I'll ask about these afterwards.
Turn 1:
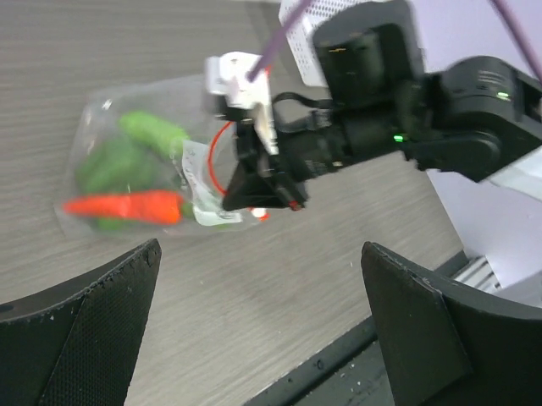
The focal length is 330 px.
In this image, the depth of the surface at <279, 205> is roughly 35.0 cm.
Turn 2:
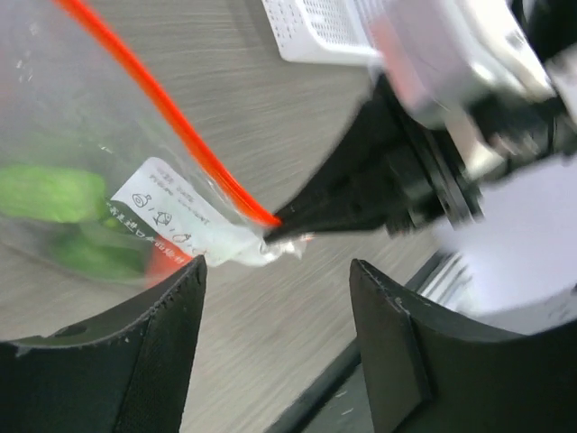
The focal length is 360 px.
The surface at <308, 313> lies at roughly 52.7 cm from the camera.
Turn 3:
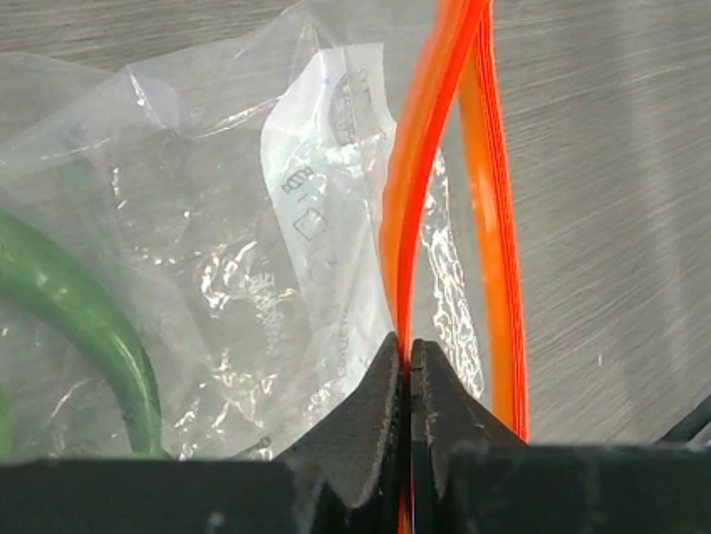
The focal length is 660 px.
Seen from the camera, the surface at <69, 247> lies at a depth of 25.6 cm.
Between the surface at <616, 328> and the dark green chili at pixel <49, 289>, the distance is 38.1 cm.
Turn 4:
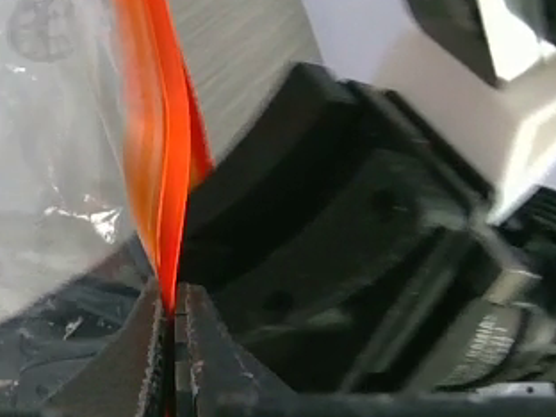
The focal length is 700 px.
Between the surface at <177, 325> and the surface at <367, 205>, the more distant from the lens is the surface at <367, 205>.
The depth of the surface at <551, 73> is 16.2 cm.
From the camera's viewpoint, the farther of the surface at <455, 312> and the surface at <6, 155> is the surface at <6, 155>.
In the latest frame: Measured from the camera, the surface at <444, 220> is 15.2 cm away.
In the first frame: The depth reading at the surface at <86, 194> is 44.5 cm.
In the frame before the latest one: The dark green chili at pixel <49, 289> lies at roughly 24.5 cm from the camera.
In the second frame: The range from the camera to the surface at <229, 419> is 41.7 cm.
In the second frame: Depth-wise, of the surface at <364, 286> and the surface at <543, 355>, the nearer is the surface at <543, 355>.
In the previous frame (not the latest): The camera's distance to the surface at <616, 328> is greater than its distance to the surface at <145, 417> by 20.9 cm.
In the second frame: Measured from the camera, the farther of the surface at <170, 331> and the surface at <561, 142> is the surface at <561, 142>.
